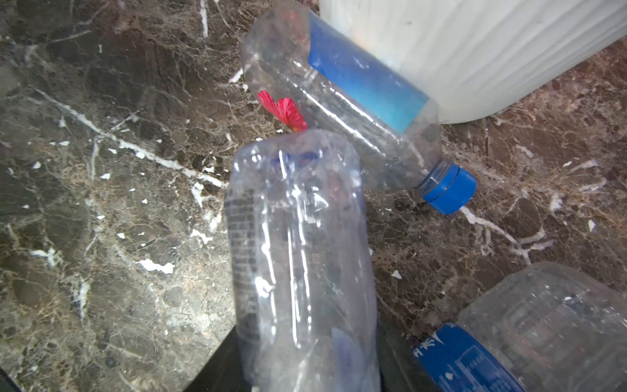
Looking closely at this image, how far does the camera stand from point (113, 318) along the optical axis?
185 millimetres

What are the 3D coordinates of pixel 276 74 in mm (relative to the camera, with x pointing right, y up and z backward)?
(-23, 80, -147)

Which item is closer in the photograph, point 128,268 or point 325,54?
point 325,54

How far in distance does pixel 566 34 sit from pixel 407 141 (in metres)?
0.08

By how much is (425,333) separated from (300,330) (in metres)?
0.15

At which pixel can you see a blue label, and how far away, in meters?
(467, 361), 0.125 meters

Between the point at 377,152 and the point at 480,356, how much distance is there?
12.4cm

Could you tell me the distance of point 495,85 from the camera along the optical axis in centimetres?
13.9

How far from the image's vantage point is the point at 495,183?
0.19 metres

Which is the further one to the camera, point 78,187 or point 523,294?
point 78,187

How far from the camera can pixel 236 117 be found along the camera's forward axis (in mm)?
205

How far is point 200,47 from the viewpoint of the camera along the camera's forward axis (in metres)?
0.22

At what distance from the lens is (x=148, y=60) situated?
21.8cm

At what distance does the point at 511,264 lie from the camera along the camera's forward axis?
0.18m

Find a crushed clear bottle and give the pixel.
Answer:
[298, 244]

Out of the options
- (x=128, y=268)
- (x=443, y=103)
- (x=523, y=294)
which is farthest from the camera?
(x=128, y=268)

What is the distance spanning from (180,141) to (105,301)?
14.3cm

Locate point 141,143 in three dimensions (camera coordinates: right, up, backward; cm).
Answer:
(-15.9, 5.2, -20.6)

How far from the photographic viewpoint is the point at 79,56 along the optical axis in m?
0.22
